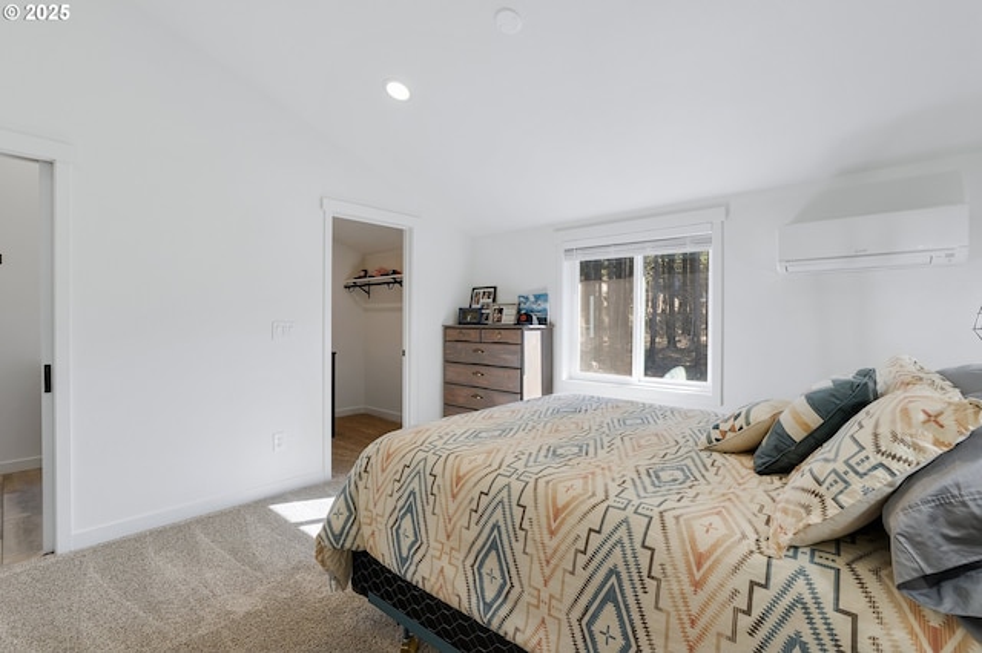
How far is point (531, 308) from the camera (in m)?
4.045
